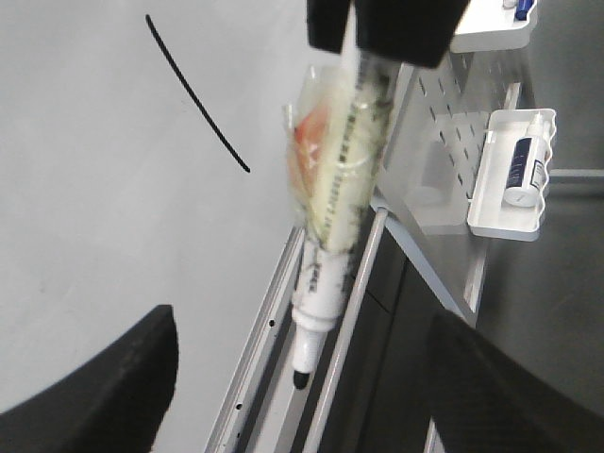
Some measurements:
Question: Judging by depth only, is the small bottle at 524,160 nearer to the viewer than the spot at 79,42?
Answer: no

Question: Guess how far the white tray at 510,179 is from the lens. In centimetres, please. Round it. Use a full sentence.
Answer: In this image, the depth of the white tray at 510,179 is roughly 60 centimetres.

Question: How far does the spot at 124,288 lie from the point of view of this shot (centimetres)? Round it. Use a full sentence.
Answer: Along the camera's viewing axis, the spot at 124,288 is 21 centimetres out.

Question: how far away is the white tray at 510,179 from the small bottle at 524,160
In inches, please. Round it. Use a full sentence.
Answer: The white tray at 510,179 lies at a distance from the small bottle at 524,160 of about 1 inch.

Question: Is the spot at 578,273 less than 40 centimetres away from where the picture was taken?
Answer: no

